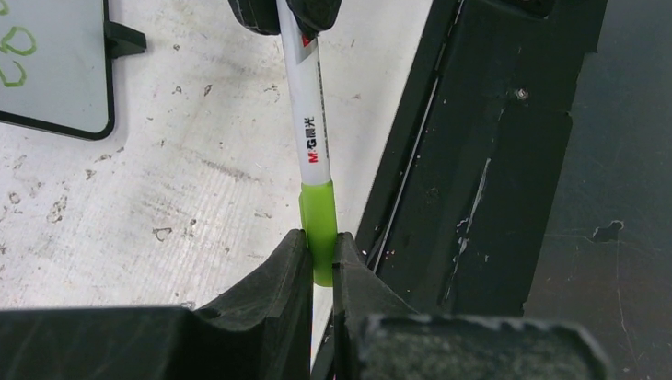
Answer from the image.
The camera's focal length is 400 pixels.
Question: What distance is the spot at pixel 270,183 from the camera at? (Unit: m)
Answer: Approximately 0.326 metres.

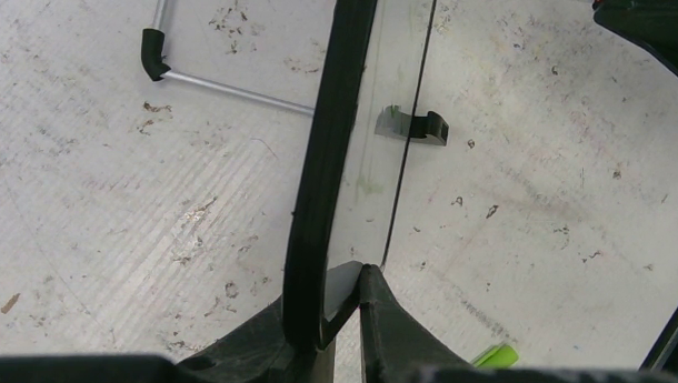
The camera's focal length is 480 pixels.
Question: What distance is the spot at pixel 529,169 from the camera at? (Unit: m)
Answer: Approximately 0.299 metres.

